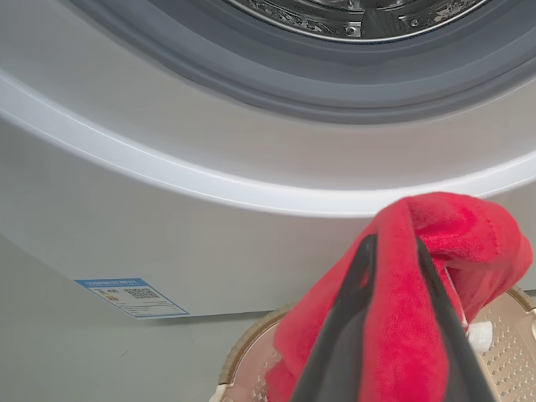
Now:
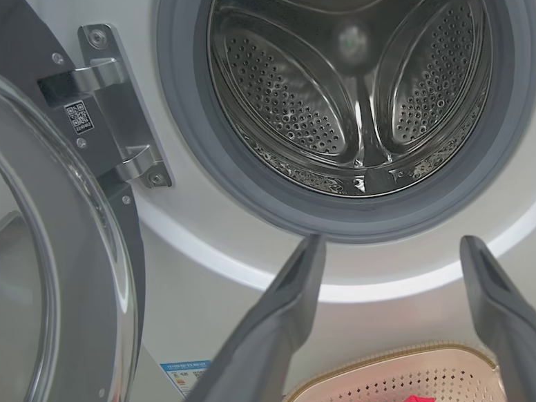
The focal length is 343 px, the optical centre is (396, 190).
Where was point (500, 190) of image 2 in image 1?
out of view
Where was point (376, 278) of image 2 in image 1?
[371, 174]
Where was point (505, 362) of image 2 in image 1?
on the gripper
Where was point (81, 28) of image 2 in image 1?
out of view
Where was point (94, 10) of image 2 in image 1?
out of view
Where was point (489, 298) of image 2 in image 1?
on the gripper
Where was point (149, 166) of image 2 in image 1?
out of view
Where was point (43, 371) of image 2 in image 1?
out of view
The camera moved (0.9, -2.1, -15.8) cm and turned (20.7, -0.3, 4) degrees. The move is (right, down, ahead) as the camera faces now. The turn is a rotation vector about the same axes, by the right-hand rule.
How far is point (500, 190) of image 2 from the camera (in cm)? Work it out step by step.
Same point in image 1: out of view, so can't triangulate
Estimated depth ≈ 38.0 cm
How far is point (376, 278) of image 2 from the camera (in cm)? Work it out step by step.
Same point in image 1: (371, 174)
Lens distortion: small
Corrected for the turn = (371, 174) rotated by (-20.7, 0.3, -4) degrees = (375, 303)
Shift in y = 303 - 278 = 25 px
Pixels from centre = 303 - 190 = 113 px
Depth = (focal length * move down - pixels from centre * move ahead) / shift = (343 * (-2.1) - 113 * (-15.8)) / 25 = (-720.3 - (-1785.4)) / 25 = 1065.1 / 25 = 42.6 cm
